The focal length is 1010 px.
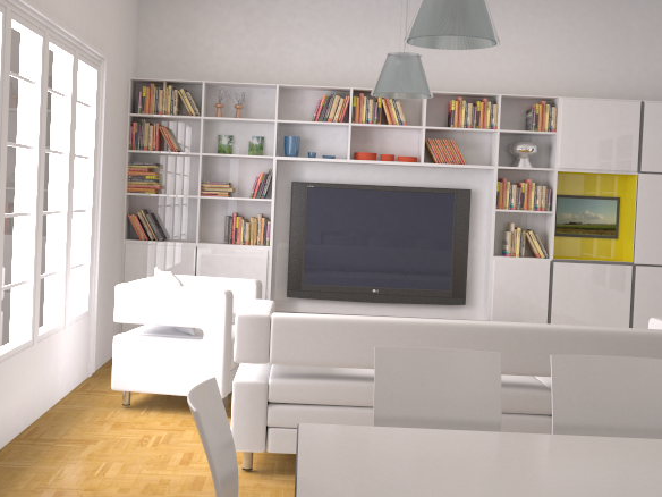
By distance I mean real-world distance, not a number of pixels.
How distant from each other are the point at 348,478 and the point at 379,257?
6.61 metres

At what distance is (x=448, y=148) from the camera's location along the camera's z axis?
29.9 feet

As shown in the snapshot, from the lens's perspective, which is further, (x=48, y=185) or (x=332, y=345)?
(x=48, y=185)

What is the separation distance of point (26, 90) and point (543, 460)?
407 centimetres

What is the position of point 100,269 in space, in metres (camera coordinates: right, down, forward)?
(-1.87, 0.17, 8.08)

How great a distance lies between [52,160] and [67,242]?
64 centimetres

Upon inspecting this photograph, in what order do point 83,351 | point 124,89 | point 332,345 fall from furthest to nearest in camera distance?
1. point 124,89
2. point 83,351
3. point 332,345

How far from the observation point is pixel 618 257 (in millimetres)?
9448

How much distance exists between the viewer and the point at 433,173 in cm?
937

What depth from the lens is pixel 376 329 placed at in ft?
17.3

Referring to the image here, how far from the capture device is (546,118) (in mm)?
9141

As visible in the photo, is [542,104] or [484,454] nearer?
[484,454]

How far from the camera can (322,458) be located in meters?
2.93

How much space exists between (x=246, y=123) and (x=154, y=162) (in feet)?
3.06

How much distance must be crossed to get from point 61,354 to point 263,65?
3674 millimetres

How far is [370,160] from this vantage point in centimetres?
907

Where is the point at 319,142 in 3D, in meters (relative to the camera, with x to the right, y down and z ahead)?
(-0.11, -0.99, 9.33)

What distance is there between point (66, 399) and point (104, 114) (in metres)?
2.35

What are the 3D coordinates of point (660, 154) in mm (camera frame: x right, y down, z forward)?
(2960, -843, 9111)

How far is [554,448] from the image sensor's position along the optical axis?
3.20 meters

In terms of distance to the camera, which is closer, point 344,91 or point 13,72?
point 13,72

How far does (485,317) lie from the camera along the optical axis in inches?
364

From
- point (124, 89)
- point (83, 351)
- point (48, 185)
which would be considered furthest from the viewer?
point (124, 89)
